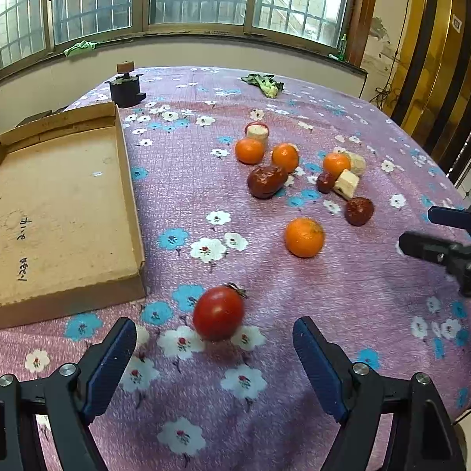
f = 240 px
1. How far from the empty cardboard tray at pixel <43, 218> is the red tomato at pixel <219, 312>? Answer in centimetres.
18.4 cm or so.
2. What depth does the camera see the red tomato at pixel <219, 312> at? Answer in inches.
About 5.1 in.
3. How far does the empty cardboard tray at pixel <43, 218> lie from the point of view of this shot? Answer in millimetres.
Around 183 mm.
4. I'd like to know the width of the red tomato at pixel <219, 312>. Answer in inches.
Around 1.2 in across.
